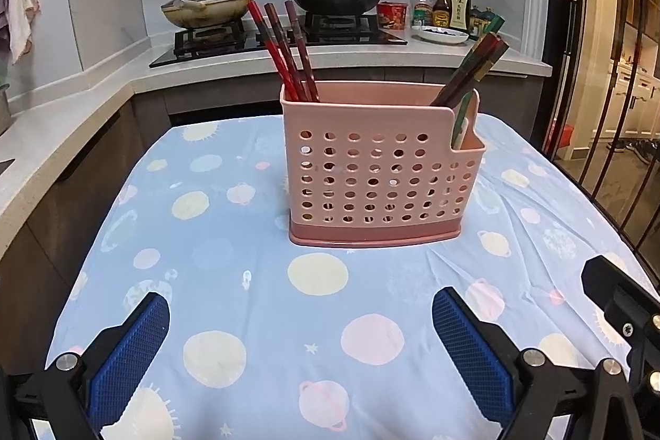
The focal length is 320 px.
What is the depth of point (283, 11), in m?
1.180
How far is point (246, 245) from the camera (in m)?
0.320
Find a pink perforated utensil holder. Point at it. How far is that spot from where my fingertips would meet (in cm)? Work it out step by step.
Where the fingertips would meet: pixel (297, 281), depth ~ 13.1 cm
Pink perforated utensil holder: pixel (377, 174), depth ~ 26.7 cm
Forward = object depth - fingertip depth = 26.7 - 13.1 = 13.6 cm
Right of the fingertips ~ 6.7 cm
Down from the fingertips ~ -5.4 cm
Total distance = sqrt(forward**2 + right**2 + down**2) = sqrt(13.6**2 + 6.7**2 + (-5.4)**2) = 16.1 cm
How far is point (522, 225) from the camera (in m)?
0.317
